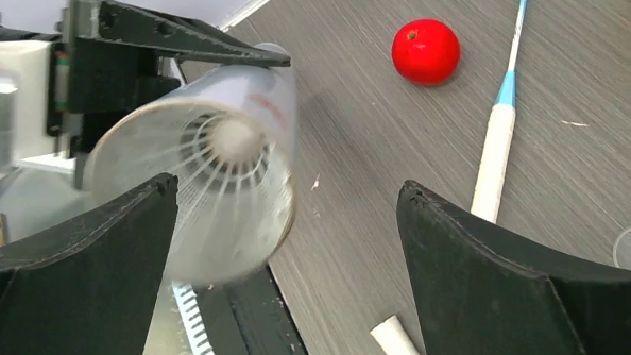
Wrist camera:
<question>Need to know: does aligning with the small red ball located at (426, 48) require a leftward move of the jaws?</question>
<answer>No.</answer>
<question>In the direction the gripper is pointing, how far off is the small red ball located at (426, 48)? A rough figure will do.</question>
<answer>Something like 29 centimeters.</answer>
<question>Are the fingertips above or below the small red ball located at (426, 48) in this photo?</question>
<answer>The fingertips appear below the small red ball located at (426, 48) in the photo.</answer>
